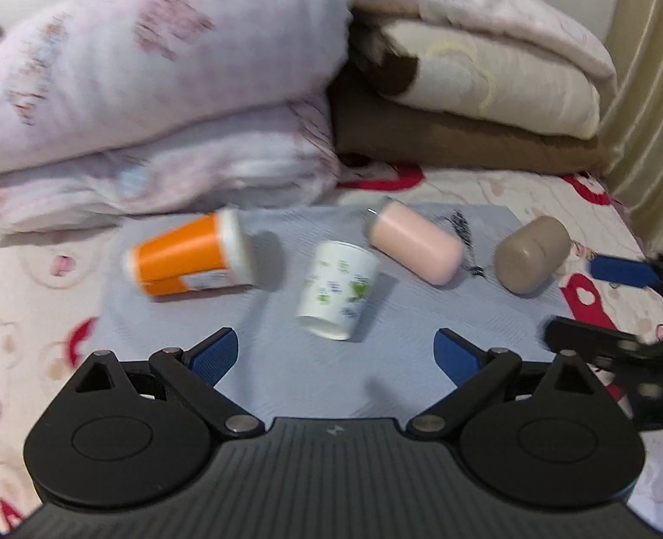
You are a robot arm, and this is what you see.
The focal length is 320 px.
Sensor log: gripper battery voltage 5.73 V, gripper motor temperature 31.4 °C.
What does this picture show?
A black gripper faces several cups and cylindrical containers lying on a pale cloth, with folded bedding and pillows stacked behind them.

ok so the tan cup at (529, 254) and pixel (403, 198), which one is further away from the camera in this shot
pixel (403, 198)

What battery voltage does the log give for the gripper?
The log gives a gripper battery voltage of 5.73 V.

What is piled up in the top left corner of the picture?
It is a stack of soft, pale patterned bedding.

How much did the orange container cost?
The photo doesn't show a price, so I can't tell what it cost.

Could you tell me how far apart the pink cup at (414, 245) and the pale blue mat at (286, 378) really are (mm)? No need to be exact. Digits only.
198

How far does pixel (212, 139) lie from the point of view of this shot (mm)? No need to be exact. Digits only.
350

